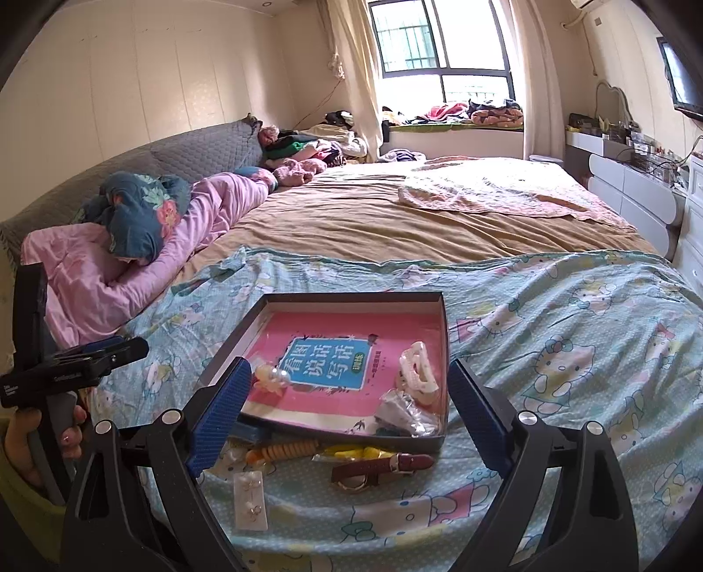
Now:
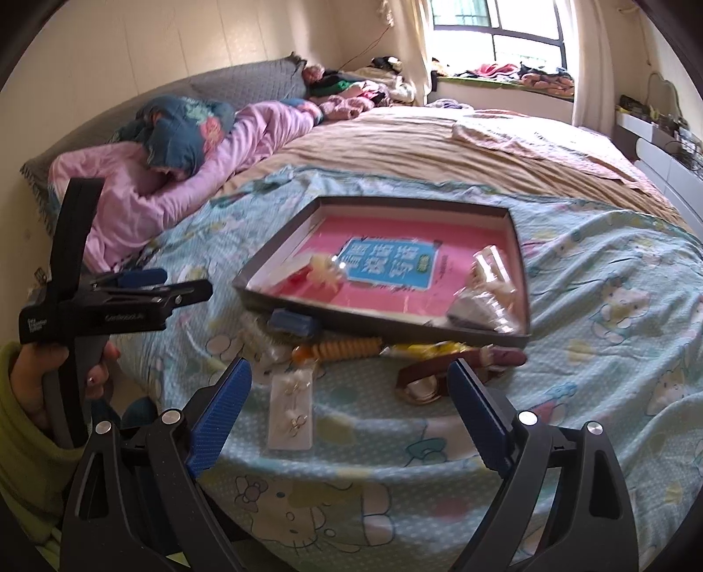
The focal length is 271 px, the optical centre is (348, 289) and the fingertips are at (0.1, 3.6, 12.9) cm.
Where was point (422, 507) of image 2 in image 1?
[357, 570]
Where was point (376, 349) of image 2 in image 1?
[313, 450]
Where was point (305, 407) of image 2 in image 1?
[259, 500]
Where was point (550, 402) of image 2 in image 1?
[469, 486]
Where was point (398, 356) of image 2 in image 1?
[327, 461]
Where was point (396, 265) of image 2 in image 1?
[333, 366]
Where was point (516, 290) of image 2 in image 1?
[439, 388]
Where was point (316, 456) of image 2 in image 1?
[274, 533]
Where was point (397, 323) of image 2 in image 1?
[327, 432]
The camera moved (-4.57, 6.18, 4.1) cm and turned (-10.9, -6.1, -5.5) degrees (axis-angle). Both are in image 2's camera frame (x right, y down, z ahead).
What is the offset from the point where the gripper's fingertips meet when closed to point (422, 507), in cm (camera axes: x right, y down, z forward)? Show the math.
In image 1: (357, 570)
Lens distortion: too large to triangulate
Depth ≈ 12.9 cm
Right of the camera ≈ 4.8 cm
Down from the camera ≈ 14.2 cm
Offset = (right, down, depth) - fingertips = (4.8, 14.2, 12.9) - (0.1, 3.6, 12.9) = (4.7, 10.6, 0.0) cm
Between the fingers? no
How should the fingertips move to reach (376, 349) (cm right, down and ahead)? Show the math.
In image 1: (313, 450)
Lens distortion: too large to triangulate
Depth ≈ 23.1 cm
Right of the camera = (x - centre x) · depth / focal length = (376 - 348) · 23.1 / 271 = 2.4 cm
Down from the camera = (y - centre y) · depth / focal length = (349 - 289) · 23.1 / 271 = 5.1 cm
Offset = (right, down, depth) - fingertips = (2.4, 5.1, 23.1) - (0.1, 3.6, 12.9) = (2.3, 1.5, 10.2) cm
Between the fingers? no
